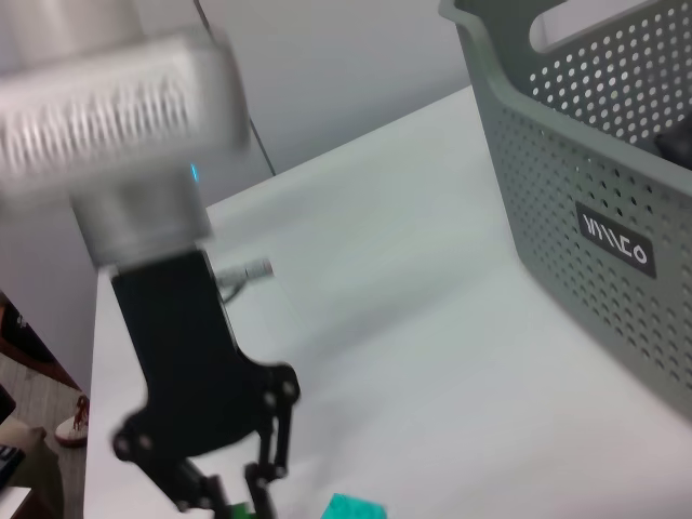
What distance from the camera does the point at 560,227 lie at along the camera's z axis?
0.364m

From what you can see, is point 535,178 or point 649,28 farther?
point 649,28

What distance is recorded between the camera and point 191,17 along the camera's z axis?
0.710m

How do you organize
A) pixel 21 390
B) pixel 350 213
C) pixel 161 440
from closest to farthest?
pixel 161 440, pixel 350 213, pixel 21 390

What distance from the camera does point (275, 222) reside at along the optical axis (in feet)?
2.183

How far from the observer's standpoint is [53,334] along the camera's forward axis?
906 millimetres

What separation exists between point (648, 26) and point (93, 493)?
0.503 metres

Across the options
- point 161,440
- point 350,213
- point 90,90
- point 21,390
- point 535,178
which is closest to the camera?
point 90,90

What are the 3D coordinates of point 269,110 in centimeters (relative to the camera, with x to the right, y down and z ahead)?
(-9.9, -18.2, 78.4)

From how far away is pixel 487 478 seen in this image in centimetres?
35.1

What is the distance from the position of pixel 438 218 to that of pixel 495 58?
221 mm

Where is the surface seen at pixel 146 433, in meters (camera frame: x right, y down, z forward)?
(-0.094, 0.078, 0.302)

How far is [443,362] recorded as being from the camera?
42.9cm

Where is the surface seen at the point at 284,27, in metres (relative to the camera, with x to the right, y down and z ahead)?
(-0.076, -0.264, 0.738)

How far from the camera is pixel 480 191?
577 millimetres

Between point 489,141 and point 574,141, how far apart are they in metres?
0.123

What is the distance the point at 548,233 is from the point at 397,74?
0.467 m

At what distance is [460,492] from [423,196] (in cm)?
31.3

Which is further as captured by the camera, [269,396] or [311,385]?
[311,385]

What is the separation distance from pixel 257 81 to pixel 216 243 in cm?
21.4

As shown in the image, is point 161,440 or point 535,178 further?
point 535,178

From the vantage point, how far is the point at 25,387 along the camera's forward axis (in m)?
2.052

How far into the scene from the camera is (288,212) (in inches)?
26.38
